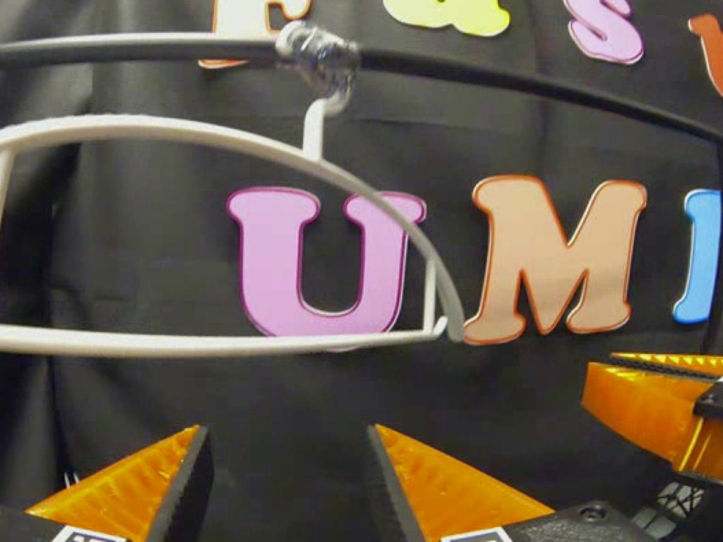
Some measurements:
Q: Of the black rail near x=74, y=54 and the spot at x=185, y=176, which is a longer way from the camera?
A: spot at x=185, y=176
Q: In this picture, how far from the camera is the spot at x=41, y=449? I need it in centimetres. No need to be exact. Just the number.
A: 63
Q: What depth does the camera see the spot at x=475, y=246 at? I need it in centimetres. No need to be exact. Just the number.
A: 63
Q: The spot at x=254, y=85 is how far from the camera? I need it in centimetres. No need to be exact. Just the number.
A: 61
